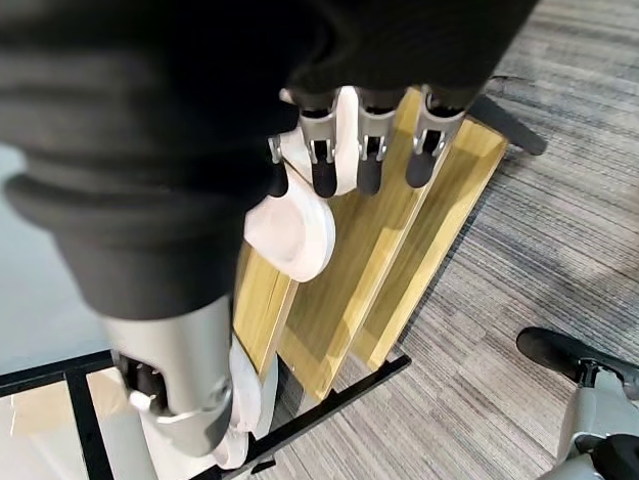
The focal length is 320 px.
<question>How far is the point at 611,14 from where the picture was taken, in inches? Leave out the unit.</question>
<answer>20</answer>
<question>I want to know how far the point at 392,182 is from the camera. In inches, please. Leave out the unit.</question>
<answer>18</answer>
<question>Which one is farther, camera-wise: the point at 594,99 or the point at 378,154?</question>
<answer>point at 594,99</answer>
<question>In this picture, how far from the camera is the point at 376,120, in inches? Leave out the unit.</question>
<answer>6</answer>
